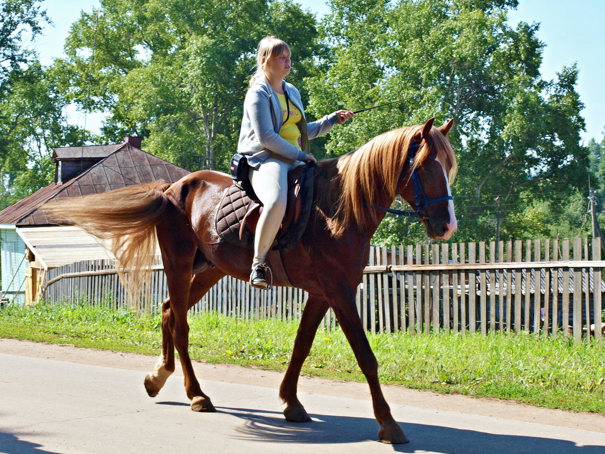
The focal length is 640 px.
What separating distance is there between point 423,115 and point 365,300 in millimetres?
23823

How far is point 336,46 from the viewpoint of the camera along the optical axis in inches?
1790

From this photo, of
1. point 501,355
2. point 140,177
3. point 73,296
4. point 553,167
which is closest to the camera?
point 501,355

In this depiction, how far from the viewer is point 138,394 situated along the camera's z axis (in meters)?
6.16

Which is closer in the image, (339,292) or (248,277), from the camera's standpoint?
(339,292)

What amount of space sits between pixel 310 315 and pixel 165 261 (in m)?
1.67

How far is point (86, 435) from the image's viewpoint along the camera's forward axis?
4.51m

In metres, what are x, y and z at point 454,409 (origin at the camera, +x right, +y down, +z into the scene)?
(1.36, 1.64, 5.73)

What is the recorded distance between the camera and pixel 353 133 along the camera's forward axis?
36.7 meters

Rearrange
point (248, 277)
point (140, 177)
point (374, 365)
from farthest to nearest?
1. point (140, 177)
2. point (248, 277)
3. point (374, 365)

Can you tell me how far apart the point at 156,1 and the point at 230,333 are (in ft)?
143

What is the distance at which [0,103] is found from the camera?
5039 cm

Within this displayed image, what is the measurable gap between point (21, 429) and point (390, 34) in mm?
37844

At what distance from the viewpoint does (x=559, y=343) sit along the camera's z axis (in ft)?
27.2

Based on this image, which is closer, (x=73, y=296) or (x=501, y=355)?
(x=501, y=355)

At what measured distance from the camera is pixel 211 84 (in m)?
44.1

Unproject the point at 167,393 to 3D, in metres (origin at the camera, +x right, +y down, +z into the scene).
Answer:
(-1.34, 1.65, 6.33)

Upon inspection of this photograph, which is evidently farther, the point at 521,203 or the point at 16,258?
the point at 521,203

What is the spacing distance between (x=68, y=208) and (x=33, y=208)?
23.0 m

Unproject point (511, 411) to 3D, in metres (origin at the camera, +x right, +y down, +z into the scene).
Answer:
(1.84, 1.63, 5.62)

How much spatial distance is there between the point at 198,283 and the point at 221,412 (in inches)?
56.8

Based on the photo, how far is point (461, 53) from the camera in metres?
35.1

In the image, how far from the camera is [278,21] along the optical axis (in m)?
47.1
